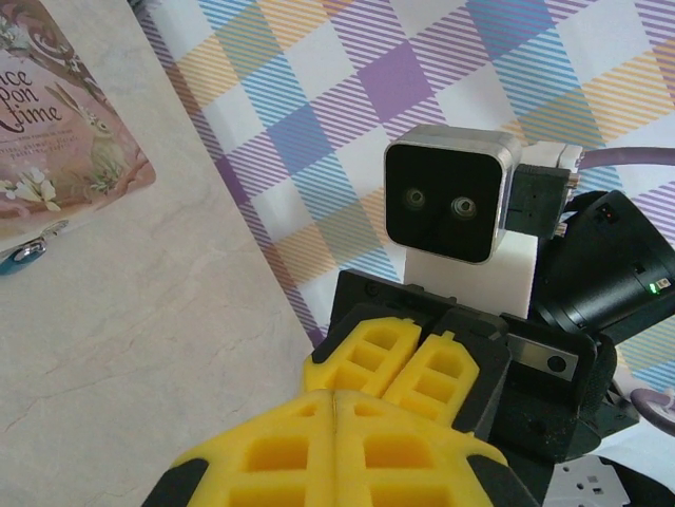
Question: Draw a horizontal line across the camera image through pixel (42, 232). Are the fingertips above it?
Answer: no

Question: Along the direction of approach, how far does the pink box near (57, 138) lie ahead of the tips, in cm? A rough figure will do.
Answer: around 24 cm

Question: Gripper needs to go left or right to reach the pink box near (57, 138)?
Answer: left

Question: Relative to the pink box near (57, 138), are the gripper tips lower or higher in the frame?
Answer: lower

